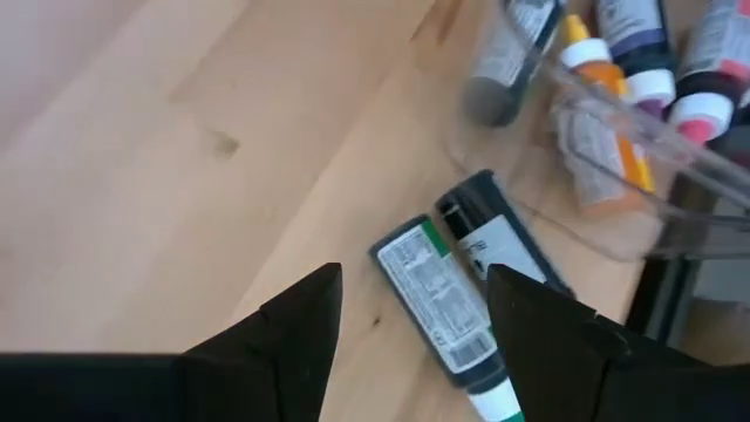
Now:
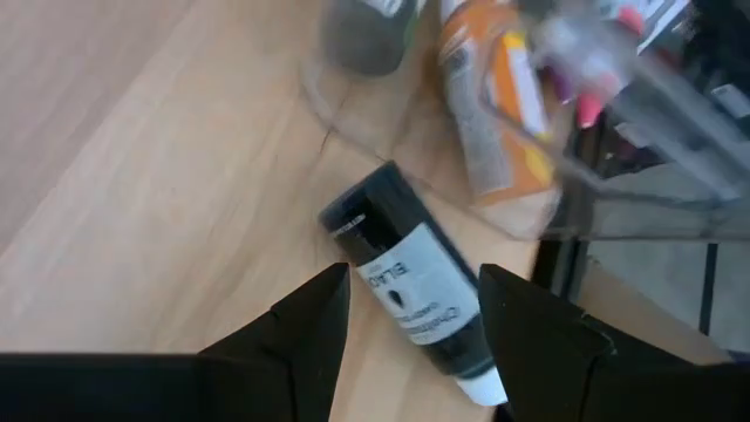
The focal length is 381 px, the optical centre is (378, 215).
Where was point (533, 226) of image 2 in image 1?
[637, 247]
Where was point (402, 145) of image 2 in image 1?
[518, 180]
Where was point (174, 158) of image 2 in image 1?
[362, 188]
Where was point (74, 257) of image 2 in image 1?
[307, 246]
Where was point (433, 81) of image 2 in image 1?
[543, 129]
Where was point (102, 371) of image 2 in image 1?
on the gripper
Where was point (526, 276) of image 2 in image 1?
[630, 290]
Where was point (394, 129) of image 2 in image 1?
[511, 167]
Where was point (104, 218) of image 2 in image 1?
[323, 224]
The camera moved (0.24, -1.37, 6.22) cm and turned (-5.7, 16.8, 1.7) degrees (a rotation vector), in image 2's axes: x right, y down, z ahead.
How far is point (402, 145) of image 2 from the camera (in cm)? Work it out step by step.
Match in image 1: (518, 180)
Lens distortion: small
With the camera's turn undone = (518, 180) rotated by (5.7, -16.8, -1.7) degrees = (400, 142)
Disparity in y = 142 − 145 = -3 px, too small to triangulate
Depth ≈ 17.0 cm
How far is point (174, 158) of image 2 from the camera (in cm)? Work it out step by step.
Match in image 1: (362, 188)
Lens distortion: small
With the camera's turn undone = (362, 188) rotated by (5.7, -16.8, -1.7) degrees = (243, 149)
Disparity in x = 243 − 174 = 69 px
Pixels from centre = 243 − 378 = -135 px
Depth = (focal length × move right − pixels from centre × move ahead) ÷ disparity = (381 × 0.24 − (-135) × 6.22) ÷ 69 = (91.44 − (-839.7)) ÷ 69 = 931.14 ÷ 69 = 13.5 cm
